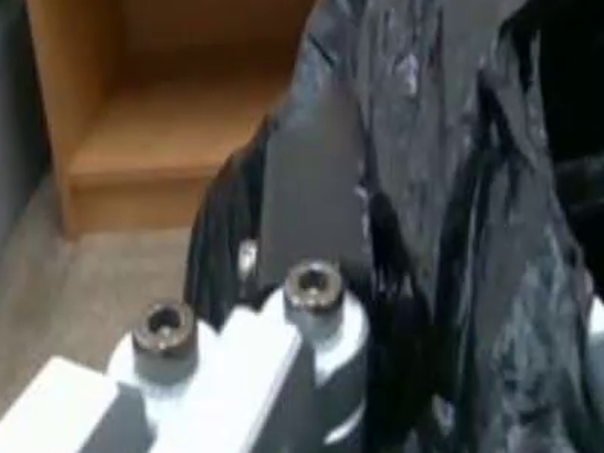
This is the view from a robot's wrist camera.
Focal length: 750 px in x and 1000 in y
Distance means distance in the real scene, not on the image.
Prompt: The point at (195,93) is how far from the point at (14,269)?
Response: 28.4 cm

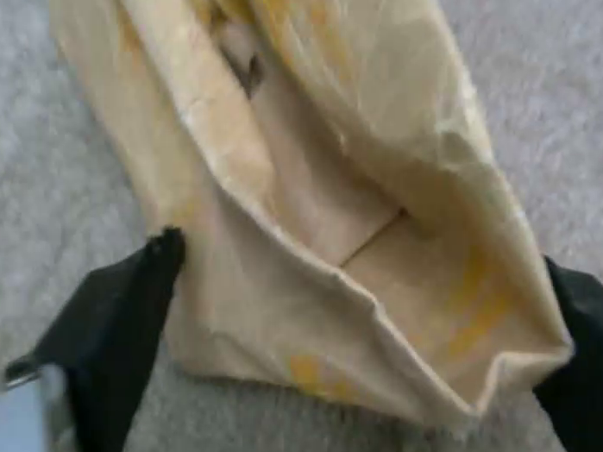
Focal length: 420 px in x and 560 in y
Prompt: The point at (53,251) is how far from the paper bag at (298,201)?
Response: 8.2 cm

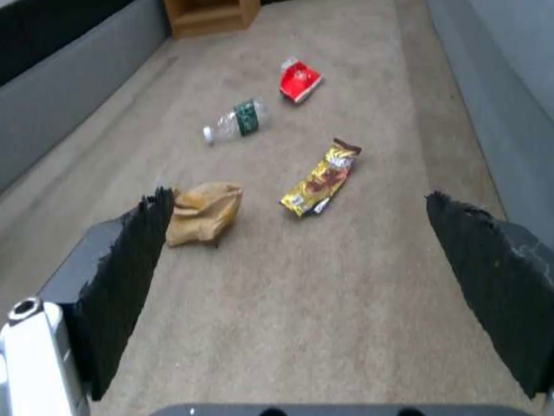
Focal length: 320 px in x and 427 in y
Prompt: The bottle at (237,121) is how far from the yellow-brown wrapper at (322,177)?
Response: 29.7 cm

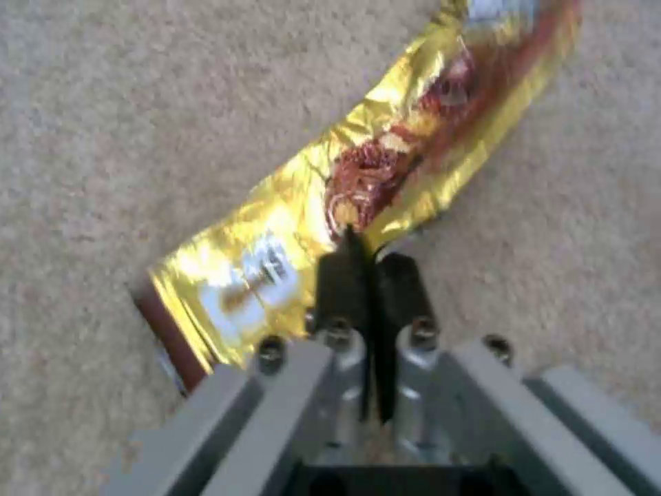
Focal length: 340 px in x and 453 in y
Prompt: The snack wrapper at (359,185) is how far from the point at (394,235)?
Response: 2.1 cm

